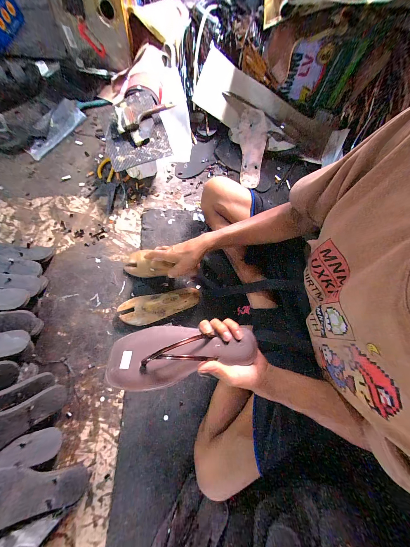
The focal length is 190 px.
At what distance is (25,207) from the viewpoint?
0.655m

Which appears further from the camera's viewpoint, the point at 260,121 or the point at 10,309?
the point at 260,121

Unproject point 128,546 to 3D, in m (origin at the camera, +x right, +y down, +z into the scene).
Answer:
(-0.179, 0.640, 0.457)

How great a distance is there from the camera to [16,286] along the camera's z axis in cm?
51.7

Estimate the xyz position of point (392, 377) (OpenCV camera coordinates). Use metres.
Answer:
(0.215, 0.120, 0.223)

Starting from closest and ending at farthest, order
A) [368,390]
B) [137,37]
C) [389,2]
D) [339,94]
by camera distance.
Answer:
[368,390]
[389,2]
[339,94]
[137,37]

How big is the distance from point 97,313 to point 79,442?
1.080 feet

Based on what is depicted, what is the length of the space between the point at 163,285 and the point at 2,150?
0.795 metres

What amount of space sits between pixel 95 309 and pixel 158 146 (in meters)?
0.519

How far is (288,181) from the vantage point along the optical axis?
0.664 meters

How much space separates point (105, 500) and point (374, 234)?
79.6cm

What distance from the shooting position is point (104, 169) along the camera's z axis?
2.189 feet

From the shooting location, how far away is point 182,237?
2.031 ft

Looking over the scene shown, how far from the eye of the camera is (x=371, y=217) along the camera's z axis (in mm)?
241

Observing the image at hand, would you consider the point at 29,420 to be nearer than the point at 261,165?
Yes

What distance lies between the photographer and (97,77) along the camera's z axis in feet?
2.696

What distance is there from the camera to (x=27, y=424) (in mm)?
432

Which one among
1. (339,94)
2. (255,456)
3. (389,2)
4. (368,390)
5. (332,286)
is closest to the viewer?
(368,390)

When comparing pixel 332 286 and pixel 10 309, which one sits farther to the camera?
pixel 10 309

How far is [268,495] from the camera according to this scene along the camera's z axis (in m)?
0.464

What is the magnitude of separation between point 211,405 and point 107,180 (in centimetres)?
74.4

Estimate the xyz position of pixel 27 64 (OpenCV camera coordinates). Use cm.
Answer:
(-69.3, -81.7, 76.1)

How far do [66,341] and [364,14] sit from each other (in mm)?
1124
